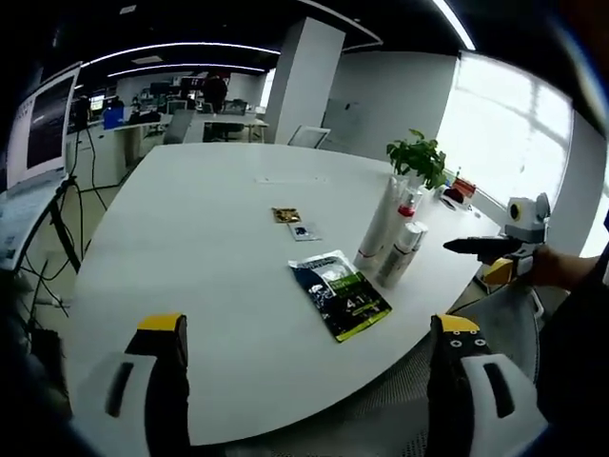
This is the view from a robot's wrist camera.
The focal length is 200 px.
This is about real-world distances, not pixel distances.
### What's the spatial distance between the spot at [200, 88] and the spot at [376, 140]?
13.8 ft or so.

### Could you estimate how far the spot at [350, 286] is from the camera?
Roughly 1.1 ft from the viewpoint.

### Based on this photo, what's the distance between the spot at [244, 69] and the spot at [409, 109]?
Just about 17.2 ft.

### The spot at [244, 69] is how far from the camera?
The camera is 15.0 ft from the spot at [244, 69].

### When you look at this picture and think about how far things are from the camera, which would you say is nearer, the spot at [147, 210] or the spot at [409, 109]?
Going with the spot at [147, 210].

### Depth-wise, which is further back, the spot at [200, 88] or the spot at [376, 140]?
It would be the spot at [200, 88].

